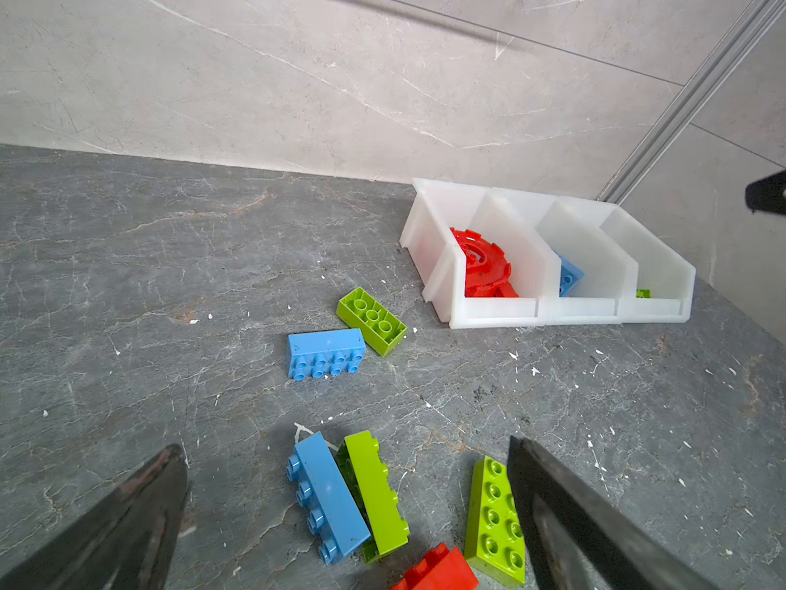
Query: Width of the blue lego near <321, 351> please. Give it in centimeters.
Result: 3.3
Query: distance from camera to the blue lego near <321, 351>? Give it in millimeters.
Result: 268
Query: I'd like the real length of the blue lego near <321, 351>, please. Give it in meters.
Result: 0.064
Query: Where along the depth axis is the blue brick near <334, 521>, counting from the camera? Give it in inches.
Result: 7.5
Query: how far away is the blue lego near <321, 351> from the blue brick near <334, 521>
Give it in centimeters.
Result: 10.9
